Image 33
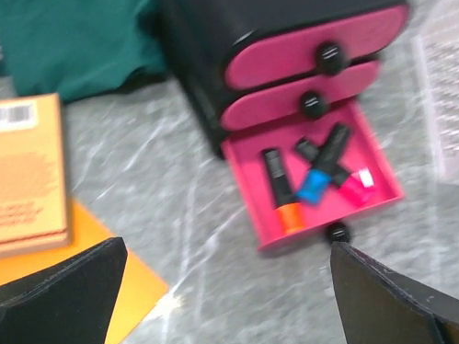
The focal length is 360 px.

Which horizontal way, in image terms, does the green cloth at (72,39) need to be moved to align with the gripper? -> right
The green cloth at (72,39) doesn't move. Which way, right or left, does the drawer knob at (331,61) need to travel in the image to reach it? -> left
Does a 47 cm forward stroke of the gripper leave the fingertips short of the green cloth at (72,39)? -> No
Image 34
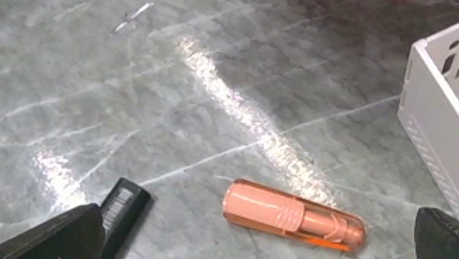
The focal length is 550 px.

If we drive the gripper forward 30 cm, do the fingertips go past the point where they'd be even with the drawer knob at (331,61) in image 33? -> Yes
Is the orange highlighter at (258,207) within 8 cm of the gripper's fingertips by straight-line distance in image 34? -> No
